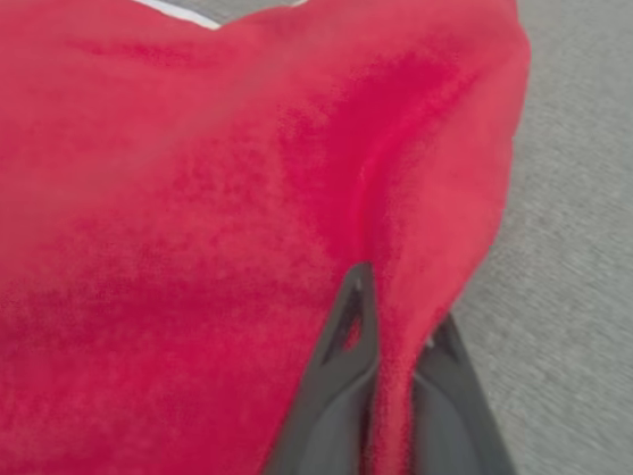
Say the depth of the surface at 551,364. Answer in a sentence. The distance from the camera to the surface at 551,364 comes out to 139 mm.
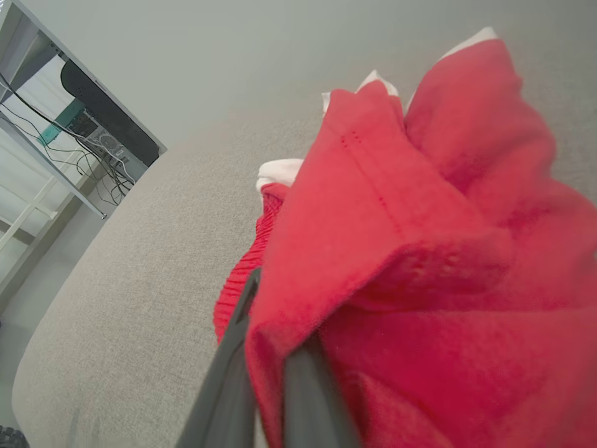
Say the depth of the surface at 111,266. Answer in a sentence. The distance from the camera to the surface at 111,266 comes out to 347 mm.
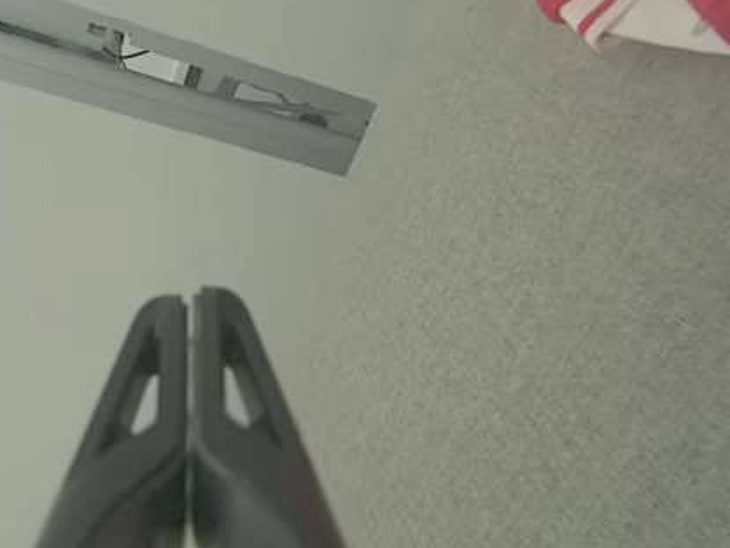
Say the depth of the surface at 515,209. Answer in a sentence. The distance from the camera to the surface at 515,209 comes out to 283 mm.
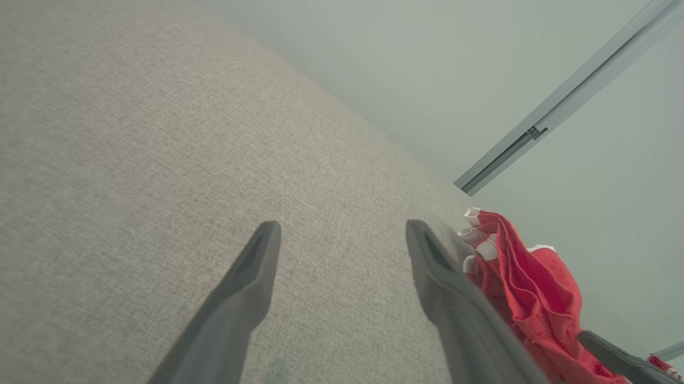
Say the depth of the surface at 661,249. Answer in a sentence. The distance from the camera to the surface at 661,249 comes out to 770 mm.
